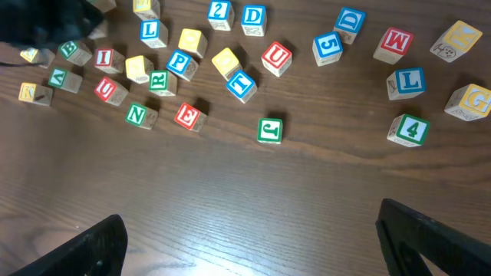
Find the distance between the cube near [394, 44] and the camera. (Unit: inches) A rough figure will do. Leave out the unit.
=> 12
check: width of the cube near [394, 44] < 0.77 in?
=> no
